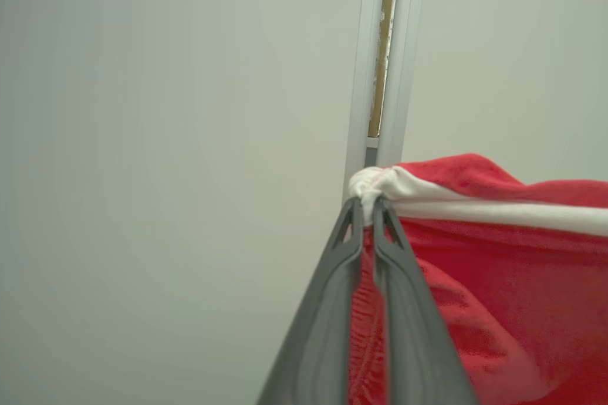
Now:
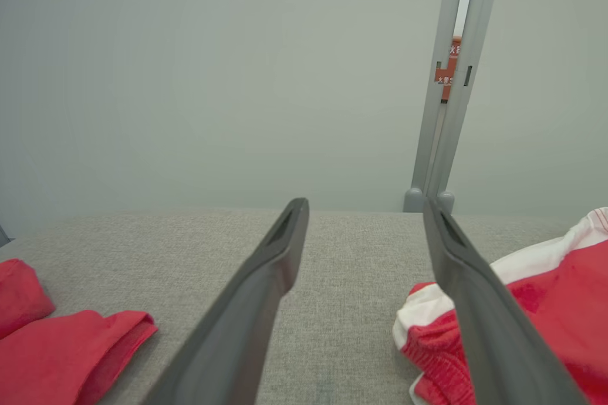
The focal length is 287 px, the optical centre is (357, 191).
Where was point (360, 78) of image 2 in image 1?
[261, 309]
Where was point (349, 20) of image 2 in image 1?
[250, 251]
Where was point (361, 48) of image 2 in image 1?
[264, 279]
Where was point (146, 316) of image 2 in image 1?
out of view
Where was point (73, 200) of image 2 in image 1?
out of view
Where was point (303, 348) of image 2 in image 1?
out of view
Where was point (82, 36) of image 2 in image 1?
out of view
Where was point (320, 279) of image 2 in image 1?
out of view
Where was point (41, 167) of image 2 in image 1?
out of view
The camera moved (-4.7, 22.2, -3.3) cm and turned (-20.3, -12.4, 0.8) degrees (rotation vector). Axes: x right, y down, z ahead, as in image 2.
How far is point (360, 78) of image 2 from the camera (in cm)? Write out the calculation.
Same point in image 1: (261, 309)
Lens distortion: small
Without the rotation = (261, 309) rotated by (20.3, 12.4, -0.8) degrees = (332, 199)
Disparity in y = 199 - 78 = 121 px
Pixels from centre = 199 - 191 = 8 px
Depth = (focal length · move down - pixels from centre · move ahead) / disparity = (287 · 22.2 - 8 · (-3.3)) / 121 = (6371.4 - (-26.4)) / 121 = 6397.8 / 121 = 52.9 cm
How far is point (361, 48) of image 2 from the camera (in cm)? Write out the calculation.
Same point in image 1: (264, 279)
Lens distortion: small
Without the rotation = (264, 279) rotated by (20.3, 12.4, -0.8) degrees = (332, 174)
Disparity in y = 174 - 48 = 126 px
Pixels from centre = 174 - 191 = -17 px
Depth = (focal length · move down - pixels from centre · move ahead) / disparity = (287 · 22.2 - (-17) · (-3.3)) / 126 = (6371.4 - 56.1) / 126 = 6315.3 / 126 = 50.1 cm
